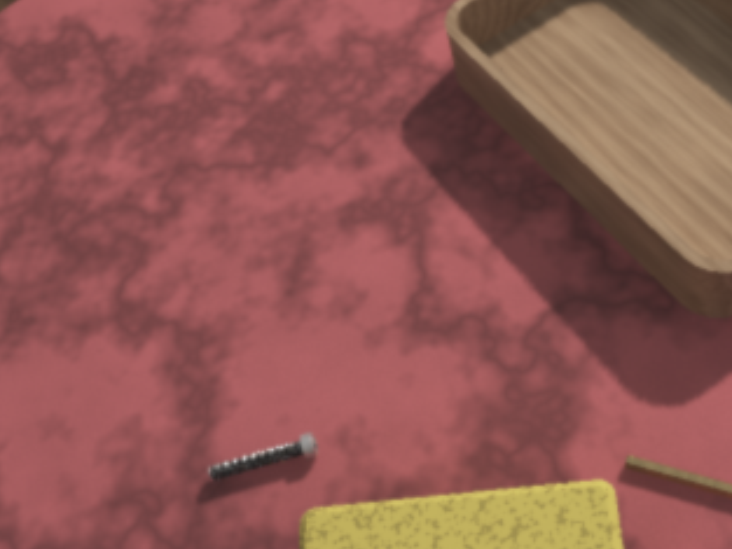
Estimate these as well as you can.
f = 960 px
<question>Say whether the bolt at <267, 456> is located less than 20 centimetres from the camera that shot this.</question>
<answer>no</answer>
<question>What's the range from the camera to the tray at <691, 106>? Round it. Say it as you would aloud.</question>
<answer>twenty-seven centimetres</answer>
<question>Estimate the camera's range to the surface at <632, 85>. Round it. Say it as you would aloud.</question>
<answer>twenty-eight centimetres</answer>
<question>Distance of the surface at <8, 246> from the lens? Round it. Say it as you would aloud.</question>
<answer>thirty centimetres</answer>
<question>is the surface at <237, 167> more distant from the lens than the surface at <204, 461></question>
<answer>yes</answer>
